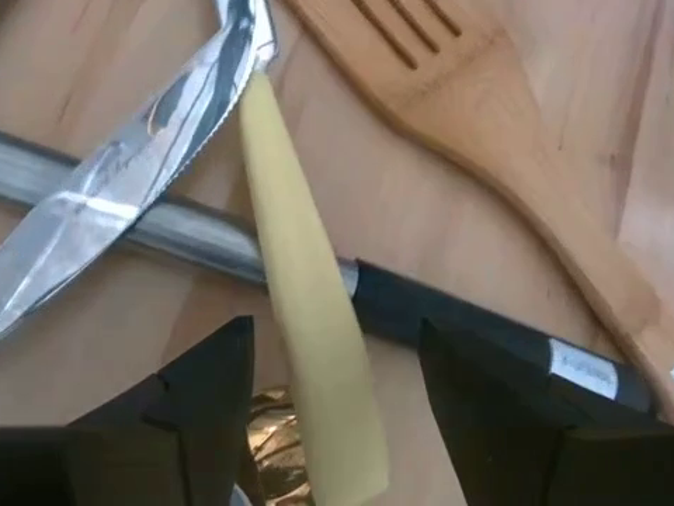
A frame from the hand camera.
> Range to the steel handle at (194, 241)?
Roughly 114 mm.
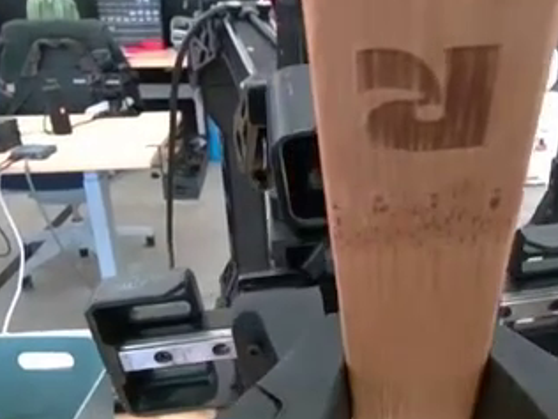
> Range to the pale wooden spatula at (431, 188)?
Roughly 63 mm.
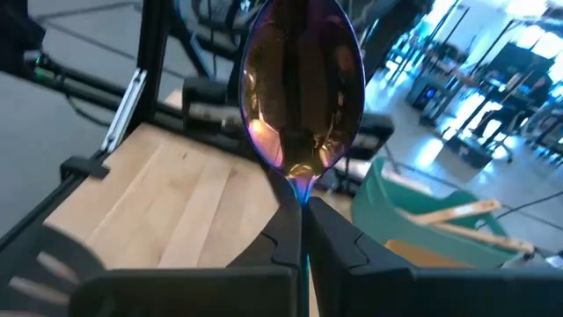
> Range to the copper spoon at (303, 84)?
Roughly 109 mm.
